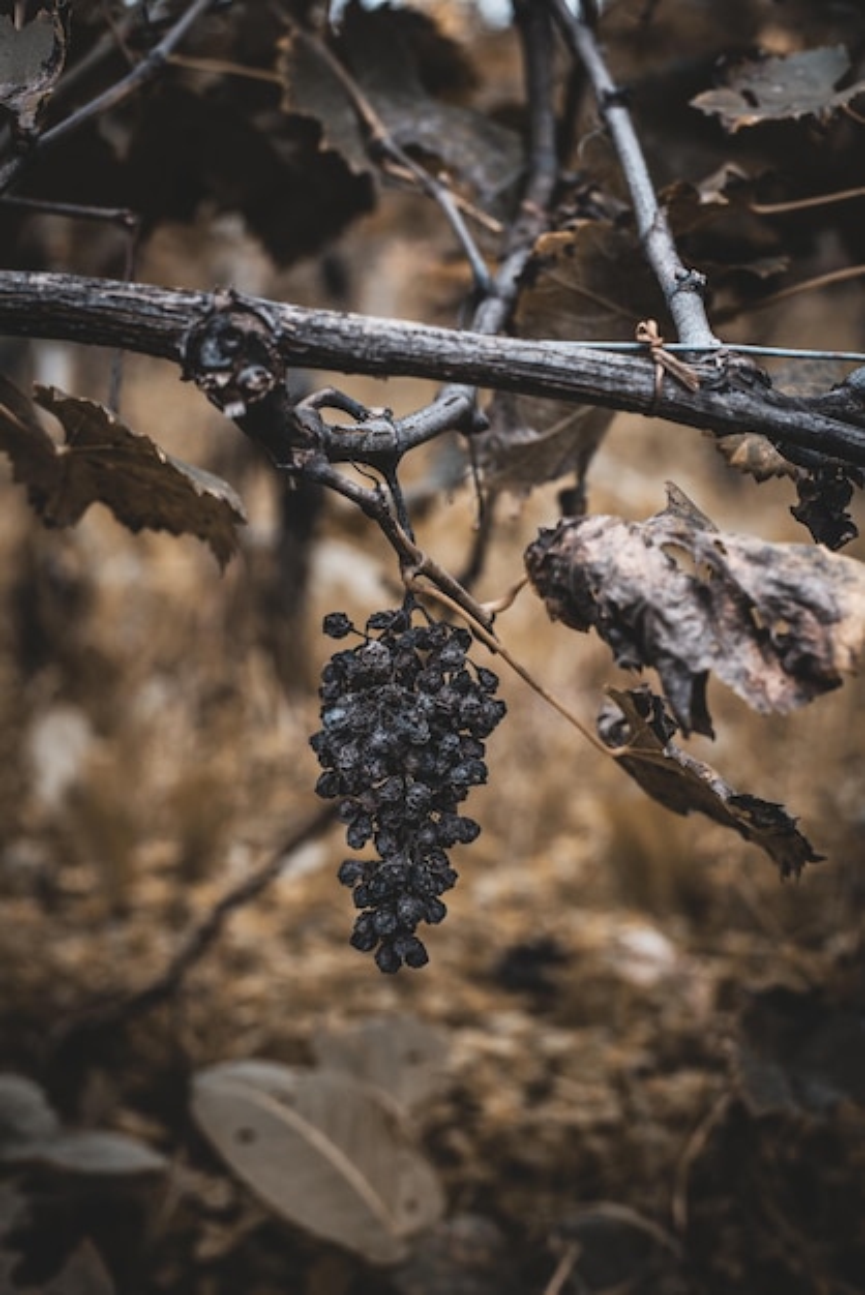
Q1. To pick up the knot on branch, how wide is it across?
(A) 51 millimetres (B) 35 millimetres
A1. (B) 35 millimetres

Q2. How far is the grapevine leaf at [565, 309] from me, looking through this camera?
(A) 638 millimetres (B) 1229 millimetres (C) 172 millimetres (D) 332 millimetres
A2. (A) 638 millimetres

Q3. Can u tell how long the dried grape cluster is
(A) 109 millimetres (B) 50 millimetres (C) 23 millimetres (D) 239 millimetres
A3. (A) 109 millimetres

